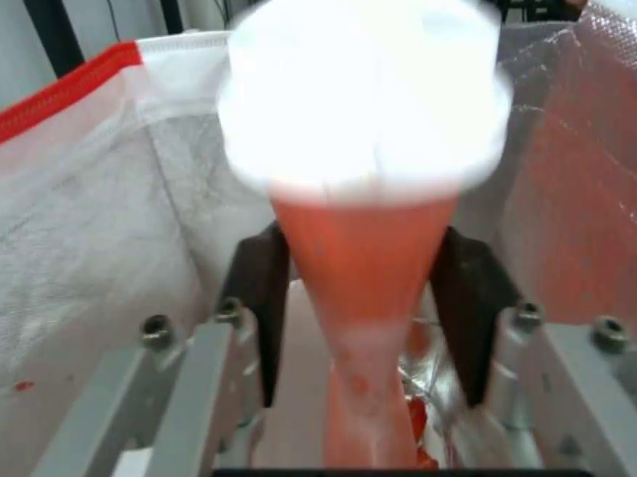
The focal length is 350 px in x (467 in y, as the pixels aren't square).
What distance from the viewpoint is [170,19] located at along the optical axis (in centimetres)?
105.4

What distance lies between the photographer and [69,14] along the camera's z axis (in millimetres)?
725

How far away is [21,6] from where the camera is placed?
0.635 m

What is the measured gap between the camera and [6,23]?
0.610m
